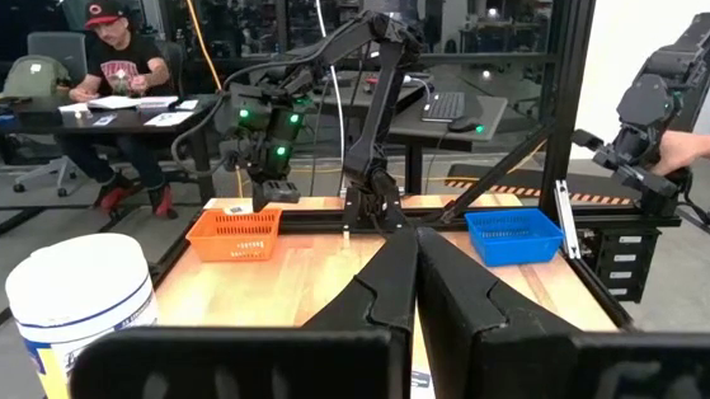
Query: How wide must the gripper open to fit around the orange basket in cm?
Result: 15.8 centimeters
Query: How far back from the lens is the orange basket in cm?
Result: 73.0 centimeters
